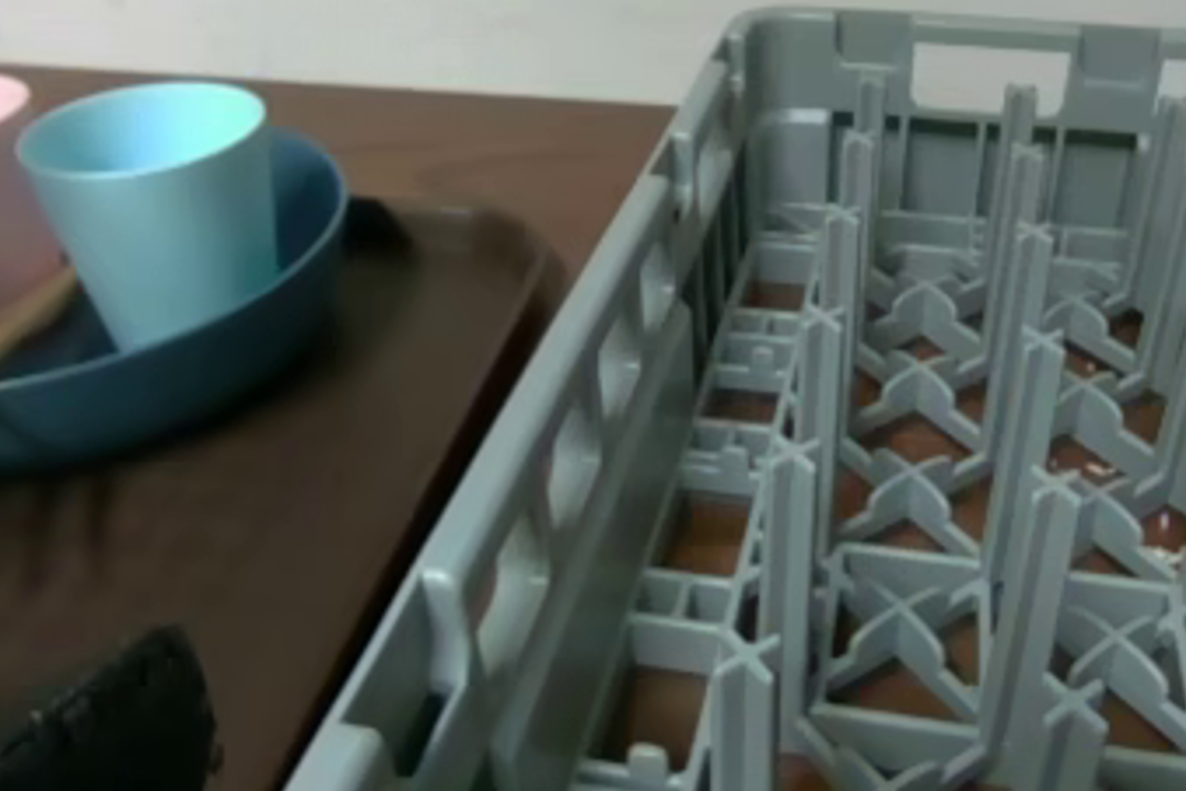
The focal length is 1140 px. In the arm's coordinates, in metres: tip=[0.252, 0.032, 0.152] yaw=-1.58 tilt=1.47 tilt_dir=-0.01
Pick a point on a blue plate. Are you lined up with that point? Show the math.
Blue plate: at (75, 400)
Spot straight below the gripper: below the picture
Error right in the picture: about -0.201 m
Error up in the picture: about 0.211 m
Picture right, in the arm's axes = (cos(yaw), sin(yaw)) = (cos(-1.58), sin(-1.58)) = (-0.009, -1.000)
Picture up, in the arm's axes = (-sin(yaw), cos(yaw)) = (1.000, -0.009)
Move = error right * picture right + error up * picture up = -0.201 * (-0.009, -1.000) + 0.211 * (1.000, -0.009) = (0.213, 0.199) m
Target = tip + move = (0.252, 0.032) + (0.213, 0.199) = (0.465, 0.231) m
Length of the move = sqrt(0.213^2 + 0.199^2) = 0.291 m
Lined up (within 0.02 m)? 0.291 >= 0.02, so no
